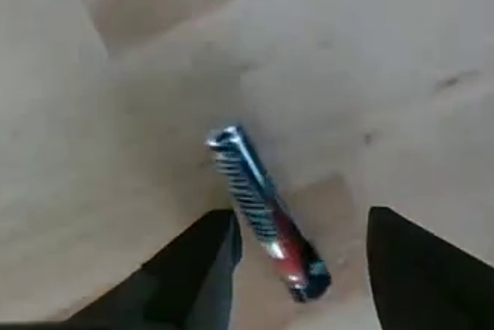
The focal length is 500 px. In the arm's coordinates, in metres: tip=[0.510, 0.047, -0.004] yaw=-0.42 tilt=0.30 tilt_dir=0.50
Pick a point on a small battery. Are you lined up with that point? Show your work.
Small battery: at (268, 216)
Spot straight below the gripper: (309, 227)
Gap right in the picture ≈ -0.009 m
Gap up in the picture ≈ 0.004 m
Picture right, in the arm's axes = (cos(yaw), sin(yaw)) = (cos(-0.42), sin(-0.42)) = (0.913, -0.408)
Picture up, in the arm's axes = (-sin(yaw), cos(yaw)) = (0.408, 0.913)
Move = gap right * picture right + gap up * picture up = -0.009 * (0.913, -0.408) + 0.004 * (0.408, 0.913) = (-0.007, 0.007) m
New position = tip + move = (0.510, 0.047) + (-0.007, 0.007) = (0.503, 0.054) m
Length of the move = sqrt((-0.007)^2 + 0.007^2) = 0.010 m
Lined up (within 0.02 m)? 0.010 < 0.02, so yes
